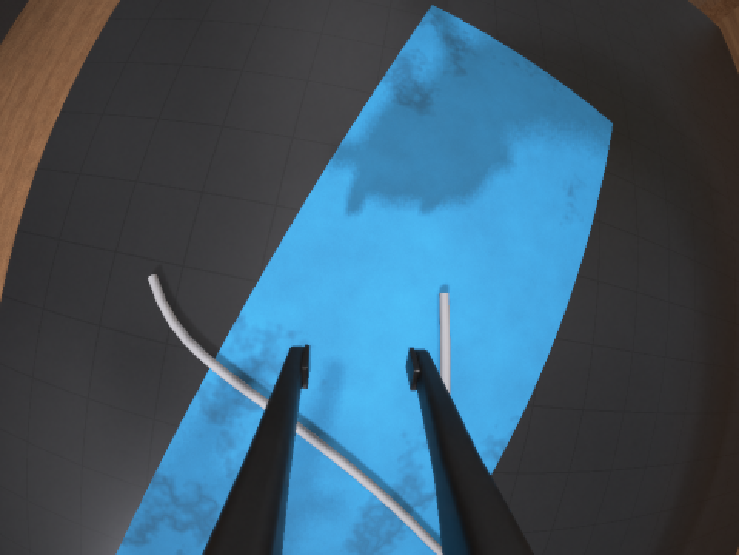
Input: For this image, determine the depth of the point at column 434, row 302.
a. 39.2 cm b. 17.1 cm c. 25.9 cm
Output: c
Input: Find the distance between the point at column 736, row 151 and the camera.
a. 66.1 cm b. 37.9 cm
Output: b
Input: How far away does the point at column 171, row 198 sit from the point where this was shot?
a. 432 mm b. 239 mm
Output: b
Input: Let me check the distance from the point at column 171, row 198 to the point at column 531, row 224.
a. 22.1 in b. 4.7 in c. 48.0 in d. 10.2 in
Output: d
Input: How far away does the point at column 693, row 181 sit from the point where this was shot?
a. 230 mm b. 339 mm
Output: b
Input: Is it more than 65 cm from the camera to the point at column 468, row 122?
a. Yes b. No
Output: b
